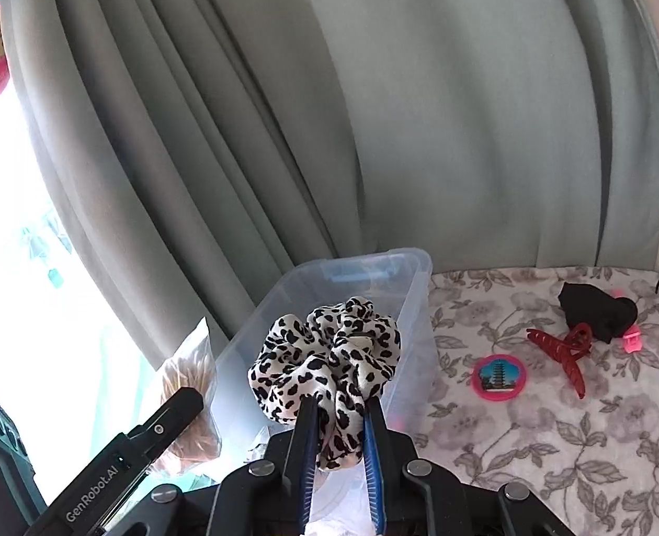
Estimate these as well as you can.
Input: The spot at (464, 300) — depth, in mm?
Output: around 489 millimetres
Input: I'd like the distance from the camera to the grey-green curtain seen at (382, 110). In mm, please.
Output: around 396 millimetres
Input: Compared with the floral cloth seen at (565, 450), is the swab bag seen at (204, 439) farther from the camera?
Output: no
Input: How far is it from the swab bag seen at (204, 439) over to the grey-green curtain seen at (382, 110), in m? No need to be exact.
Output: around 0.42 metres
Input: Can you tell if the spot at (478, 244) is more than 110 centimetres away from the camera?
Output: no
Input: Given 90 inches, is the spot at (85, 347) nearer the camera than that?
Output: yes
